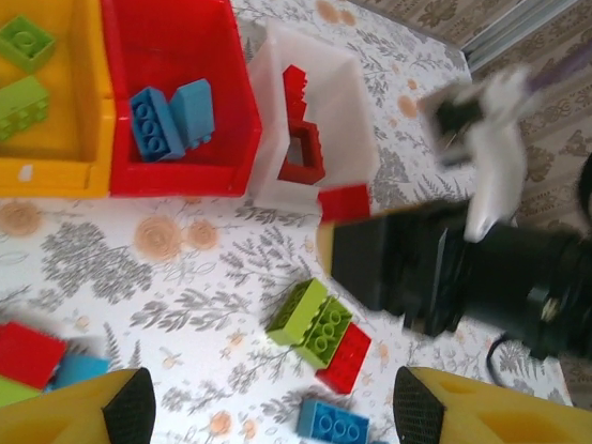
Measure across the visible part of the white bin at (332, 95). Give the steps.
True span ≈ 18.3 cm
Edges: (312, 213), (314, 39)
Apparent span = sqrt((314 - 312)^2 + (213 - 39)^2) = 174 px
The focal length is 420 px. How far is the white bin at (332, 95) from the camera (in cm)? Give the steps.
Depth = focal length * true span / apparent span = 420 * 18.3 / 174 = 44.2 cm
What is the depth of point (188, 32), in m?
0.400
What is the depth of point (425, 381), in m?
0.079
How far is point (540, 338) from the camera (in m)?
0.186
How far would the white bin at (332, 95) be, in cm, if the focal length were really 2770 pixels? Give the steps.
Depth = focal length * true span / apparent span = 2770 * 18.3 / 174 = 291.3 cm
